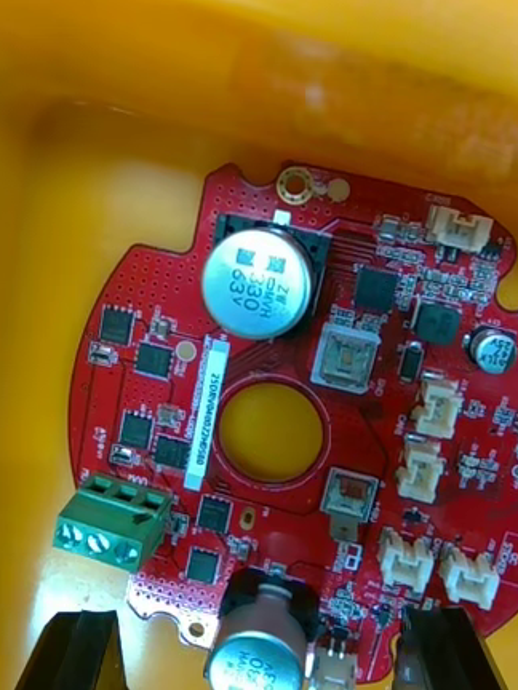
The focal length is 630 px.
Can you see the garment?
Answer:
nope
